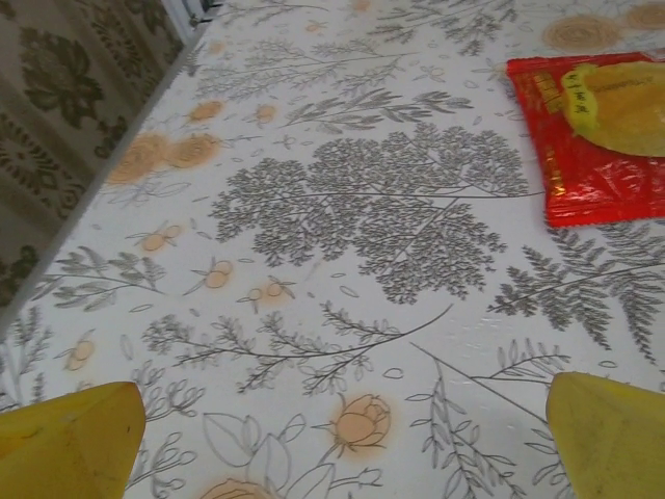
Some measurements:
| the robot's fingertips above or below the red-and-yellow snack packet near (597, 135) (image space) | Below |
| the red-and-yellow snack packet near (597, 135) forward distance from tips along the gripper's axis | 10.3 cm |
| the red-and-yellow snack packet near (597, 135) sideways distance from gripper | Right by 10.8 cm |
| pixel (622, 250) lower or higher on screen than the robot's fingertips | Higher |
